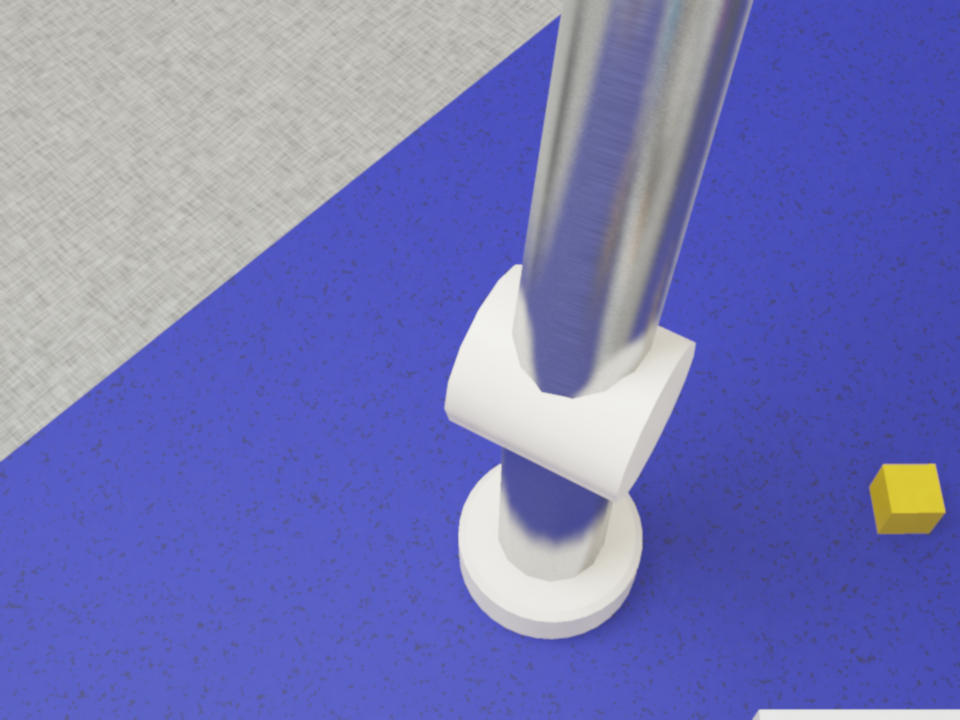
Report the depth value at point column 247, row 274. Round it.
83 centimetres

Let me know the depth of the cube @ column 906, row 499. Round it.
72 centimetres

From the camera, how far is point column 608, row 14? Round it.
38 centimetres

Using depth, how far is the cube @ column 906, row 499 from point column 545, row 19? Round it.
165 centimetres

